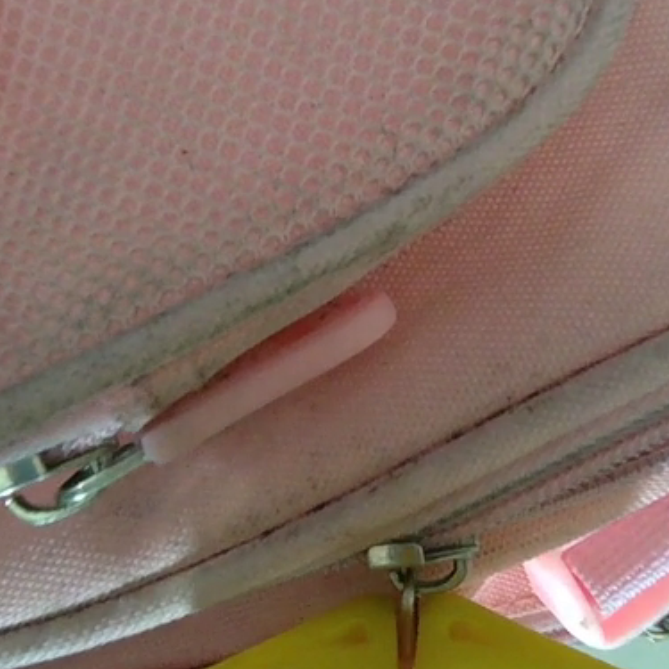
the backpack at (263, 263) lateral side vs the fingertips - left
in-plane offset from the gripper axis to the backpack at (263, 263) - left: 1.7cm; up: 4.9cm
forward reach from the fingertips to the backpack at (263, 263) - 0.6cm
